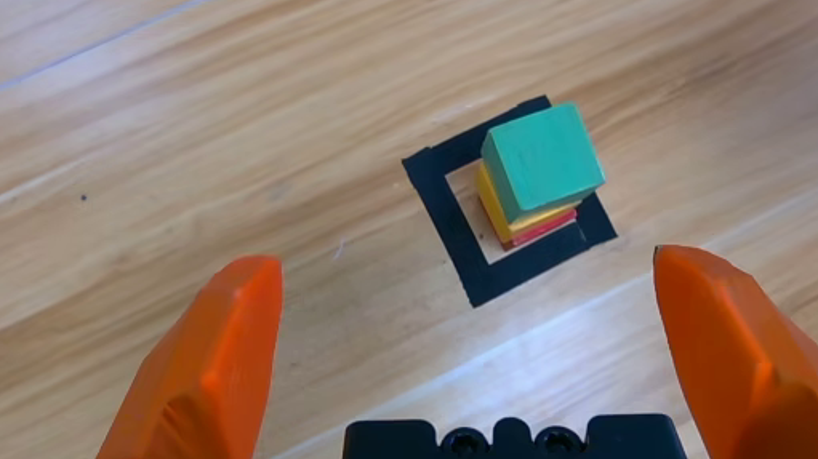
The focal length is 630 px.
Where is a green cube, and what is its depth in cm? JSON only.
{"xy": [540, 159], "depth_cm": 30.3}
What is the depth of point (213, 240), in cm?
38.9
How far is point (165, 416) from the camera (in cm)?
8.9
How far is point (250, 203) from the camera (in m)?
0.392
